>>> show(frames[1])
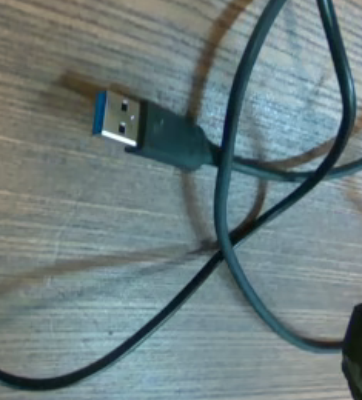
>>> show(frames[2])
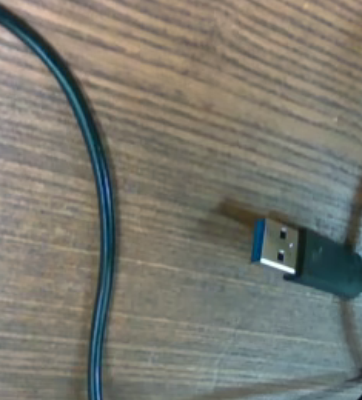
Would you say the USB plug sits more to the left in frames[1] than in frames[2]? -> Yes.
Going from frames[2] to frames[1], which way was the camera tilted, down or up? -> Down.
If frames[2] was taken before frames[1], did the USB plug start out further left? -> No.
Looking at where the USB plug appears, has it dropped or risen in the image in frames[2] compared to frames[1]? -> Dropped.
